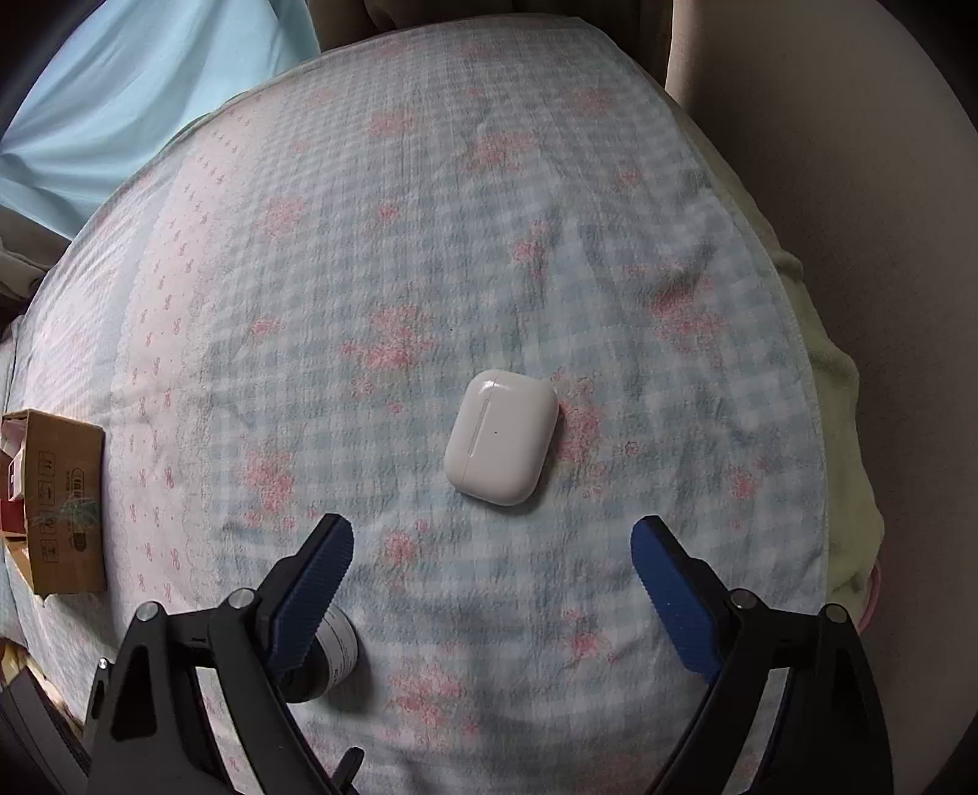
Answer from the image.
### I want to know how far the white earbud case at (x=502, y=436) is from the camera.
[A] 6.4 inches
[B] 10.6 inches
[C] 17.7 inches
[A]

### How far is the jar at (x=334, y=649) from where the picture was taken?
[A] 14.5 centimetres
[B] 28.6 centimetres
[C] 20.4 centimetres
[A]

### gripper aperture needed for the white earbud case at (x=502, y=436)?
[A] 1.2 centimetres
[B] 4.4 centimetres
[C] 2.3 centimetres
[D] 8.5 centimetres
[B]

